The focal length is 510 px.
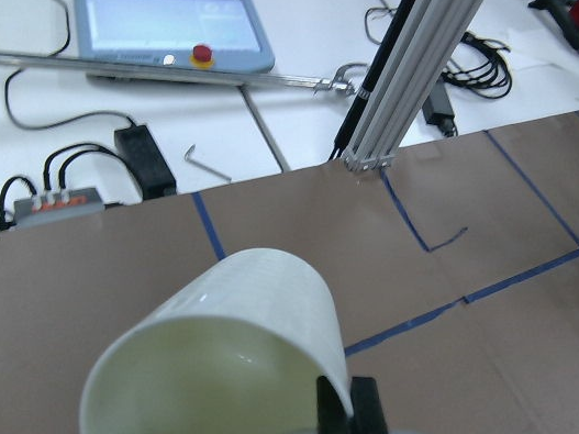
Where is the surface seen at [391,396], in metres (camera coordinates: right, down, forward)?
(0.106, 0.185, 0.519)

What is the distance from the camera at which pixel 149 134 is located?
762mm

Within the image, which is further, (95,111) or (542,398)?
(95,111)

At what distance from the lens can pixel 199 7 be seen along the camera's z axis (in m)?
1.039

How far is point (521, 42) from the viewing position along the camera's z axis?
1358 mm

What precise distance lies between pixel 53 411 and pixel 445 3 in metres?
0.522

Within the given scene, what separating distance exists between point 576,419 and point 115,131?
706mm

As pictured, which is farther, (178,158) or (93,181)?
(178,158)

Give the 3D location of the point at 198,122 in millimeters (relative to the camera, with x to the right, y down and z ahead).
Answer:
(-149, -155, 842)

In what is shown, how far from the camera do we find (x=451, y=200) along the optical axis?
2.460 feet

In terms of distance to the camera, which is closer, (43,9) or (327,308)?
(327,308)

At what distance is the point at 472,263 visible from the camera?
674 mm

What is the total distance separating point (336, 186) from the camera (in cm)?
70.9

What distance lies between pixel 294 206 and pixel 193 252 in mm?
150

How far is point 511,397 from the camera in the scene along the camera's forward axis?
55.0 cm

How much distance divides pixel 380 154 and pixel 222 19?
561mm

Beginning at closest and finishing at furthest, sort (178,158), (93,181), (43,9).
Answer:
(93,181), (178,158), (43,9)

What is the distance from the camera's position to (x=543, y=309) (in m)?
0.648

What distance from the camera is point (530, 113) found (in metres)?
1.126

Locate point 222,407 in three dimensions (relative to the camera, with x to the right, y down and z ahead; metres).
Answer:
(-0.026, 0.073, 0.197)

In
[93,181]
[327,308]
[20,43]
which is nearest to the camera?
[327,308]

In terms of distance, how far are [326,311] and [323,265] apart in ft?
1.419

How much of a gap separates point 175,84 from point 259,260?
30.00 inches
